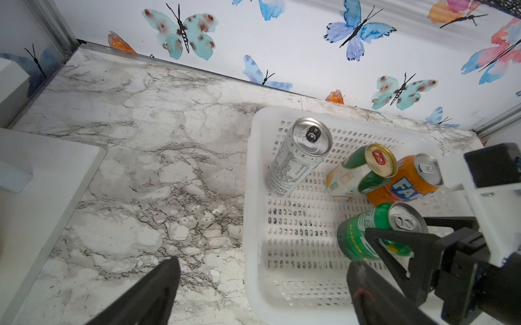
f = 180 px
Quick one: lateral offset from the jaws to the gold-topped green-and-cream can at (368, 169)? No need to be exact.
Right 0.15 metres.
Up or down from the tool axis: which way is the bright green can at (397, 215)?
Down.
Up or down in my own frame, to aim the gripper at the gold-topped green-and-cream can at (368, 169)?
Down.
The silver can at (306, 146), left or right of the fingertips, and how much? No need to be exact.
Right 0.05 metres.
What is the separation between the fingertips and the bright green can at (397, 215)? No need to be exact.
~0.21 metres.
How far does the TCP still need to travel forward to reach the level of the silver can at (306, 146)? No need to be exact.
~0.14 metres.
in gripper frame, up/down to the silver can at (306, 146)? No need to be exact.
Up 0.01 metres.
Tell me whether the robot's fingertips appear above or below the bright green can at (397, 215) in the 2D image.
Below.
